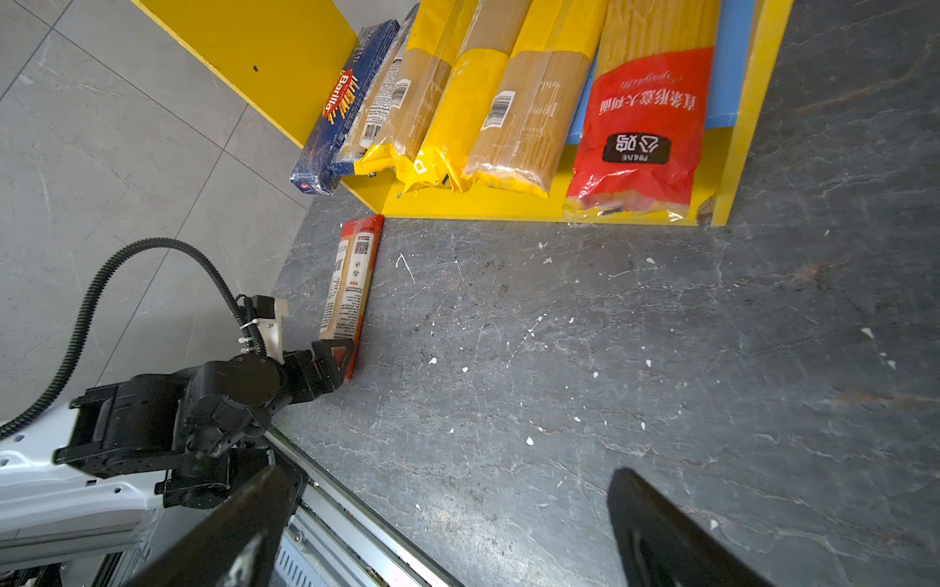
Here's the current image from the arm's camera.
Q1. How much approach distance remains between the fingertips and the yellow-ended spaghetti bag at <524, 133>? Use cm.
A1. 25.1

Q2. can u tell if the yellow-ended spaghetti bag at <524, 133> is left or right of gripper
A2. right

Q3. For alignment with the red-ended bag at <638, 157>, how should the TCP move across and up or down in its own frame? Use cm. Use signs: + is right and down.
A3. [12.9, -6.5]

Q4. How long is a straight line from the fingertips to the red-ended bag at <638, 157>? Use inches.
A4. 8.8

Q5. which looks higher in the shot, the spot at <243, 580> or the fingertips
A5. the fingertips

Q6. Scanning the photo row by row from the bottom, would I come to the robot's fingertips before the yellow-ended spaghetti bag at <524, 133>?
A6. yes

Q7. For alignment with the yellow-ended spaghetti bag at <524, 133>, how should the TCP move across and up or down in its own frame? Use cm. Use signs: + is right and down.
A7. [6.8, -7.6]

